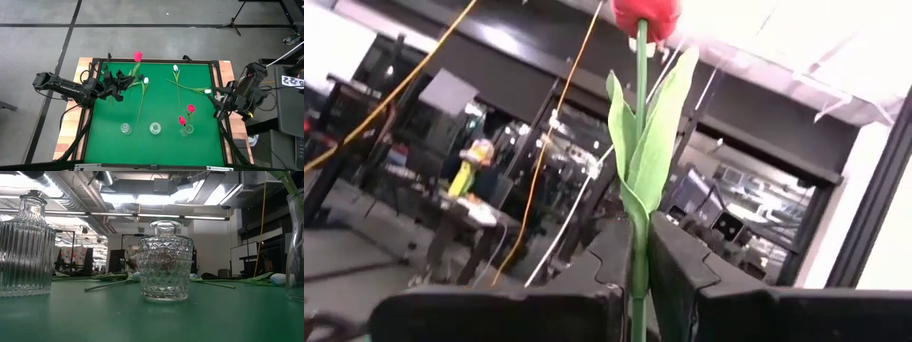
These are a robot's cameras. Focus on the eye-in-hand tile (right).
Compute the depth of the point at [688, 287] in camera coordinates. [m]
0.06 m.
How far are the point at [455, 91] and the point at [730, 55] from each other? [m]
2.87 m.
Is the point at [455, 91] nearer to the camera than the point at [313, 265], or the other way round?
The point at [313, 265].
